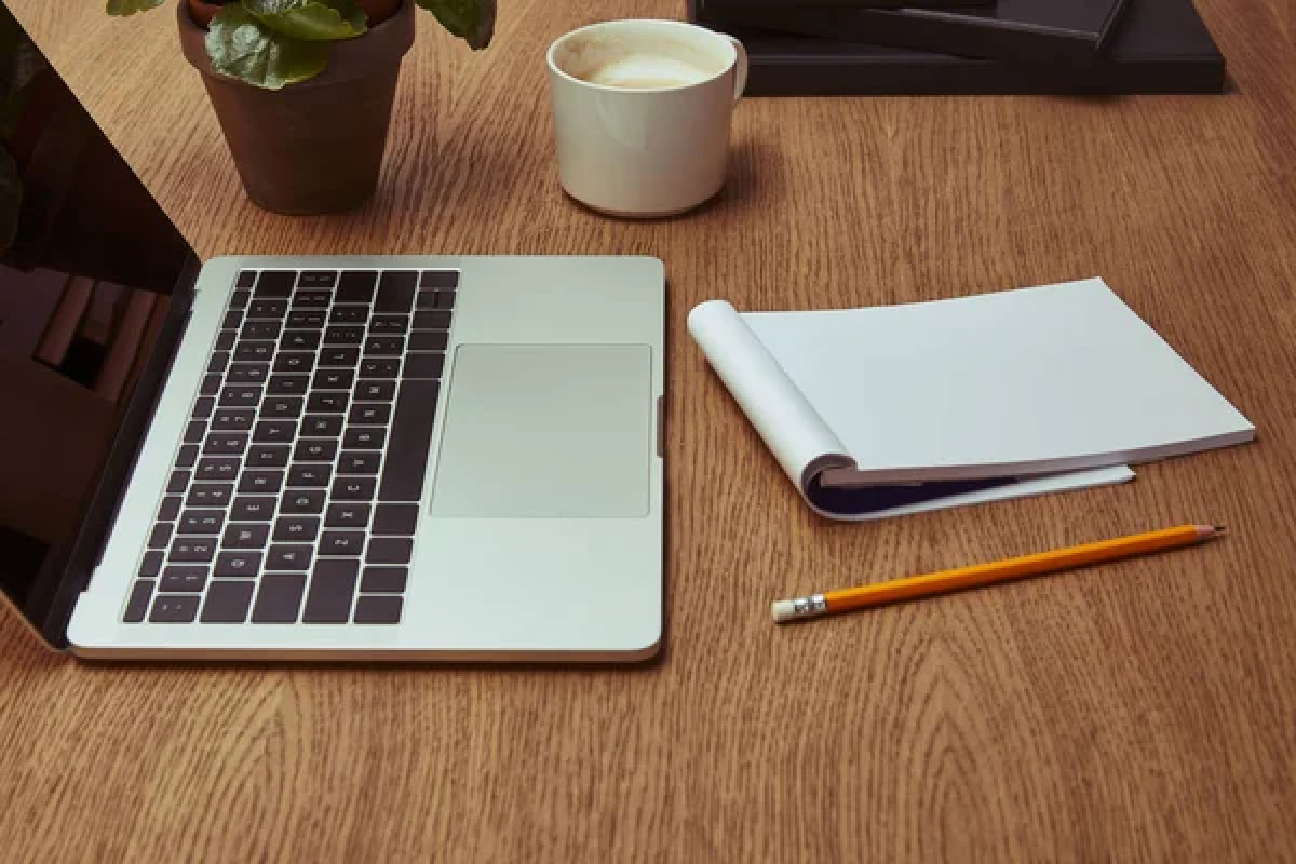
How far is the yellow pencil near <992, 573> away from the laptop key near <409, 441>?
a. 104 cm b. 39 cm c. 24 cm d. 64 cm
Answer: c
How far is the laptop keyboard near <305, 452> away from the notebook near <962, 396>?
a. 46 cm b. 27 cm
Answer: b
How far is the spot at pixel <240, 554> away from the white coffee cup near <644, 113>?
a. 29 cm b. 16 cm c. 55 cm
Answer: a
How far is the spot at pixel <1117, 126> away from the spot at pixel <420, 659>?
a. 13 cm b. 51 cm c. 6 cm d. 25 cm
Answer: b
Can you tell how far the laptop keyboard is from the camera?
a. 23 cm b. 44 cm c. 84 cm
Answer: c
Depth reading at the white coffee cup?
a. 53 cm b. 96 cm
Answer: b
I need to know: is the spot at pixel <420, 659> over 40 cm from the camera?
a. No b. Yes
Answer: b
